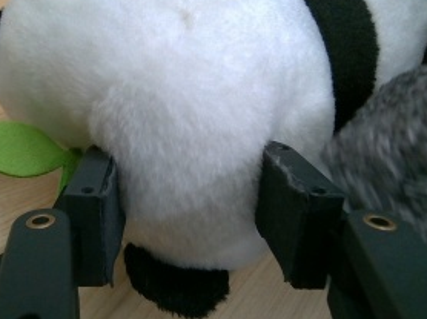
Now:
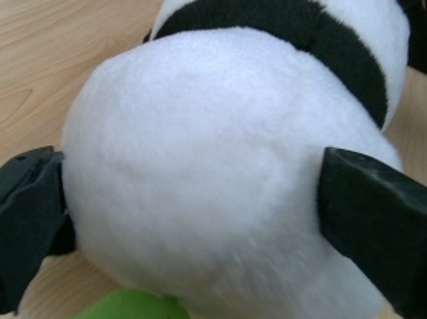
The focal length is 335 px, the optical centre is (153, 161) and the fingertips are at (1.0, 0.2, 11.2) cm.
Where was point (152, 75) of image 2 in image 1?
out of view
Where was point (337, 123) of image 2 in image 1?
[272, 37]
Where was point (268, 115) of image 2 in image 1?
out of view
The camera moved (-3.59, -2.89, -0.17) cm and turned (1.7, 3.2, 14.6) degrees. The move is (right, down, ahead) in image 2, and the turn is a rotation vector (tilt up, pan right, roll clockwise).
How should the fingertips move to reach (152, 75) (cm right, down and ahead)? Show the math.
In image 1: out of view, so can't triangulate
Depth by eye ≈ 9.6 cm
Right of the camera = (x − centre x) × depth ÷ focal length = (152 − 153) × 9.6 ÷ 335 = 0.0 cm
Down from the camera = (y − centre y) × depth ÷ focal length = (75 − 161) × 9.6 ÷ 335 = -2.5 cm
From the fingertips = (right, down, depth) − fingertips = (0.0, -2.5, 9.6) − (1.0, 0.2, 11.2) = (-1.0, -2.7, -1.6) cm
Would closing now pinch that exact spot? no
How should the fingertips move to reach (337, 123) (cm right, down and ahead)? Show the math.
In image 1: (272, 37)
Lens distortion: small
Corrected for the turn = (272, 37) rotated by (-1.7, -3.2, -14.6) degrees = (218, 27)
Disparity in x = 218 − 337 = -119 px
Pixels from centre = 218 − 153 = 65 px
Depth = (focal length × move right − pixels from centre × move ahead) ÷ disparity = (335 × (-3.59) − 65 × (-0.17)) ÷ (-119) = (-1202.65 − (-11.05)) ÷ (-119) = -1191.6 ÷ (-119) = 10.0 cm
Right of the camera = (x − centre x) × depth ÷ focal length = (337 − 153) × 10.0 ÷ 335 = 5.5 cm
Down from the camera = (y − centre y) × depth ÷ focal length = (123 − 161) × 10.0 ÷ 335 = -1.1 cm
From the fingertips = (right, down, depth) − fingertips = (5.5, -1.1, 10.0) − (1.0, 0.2, 11.2) = (4.5, -1.3, -1.2) cm
Would closing now pinch that exact spot? maybe
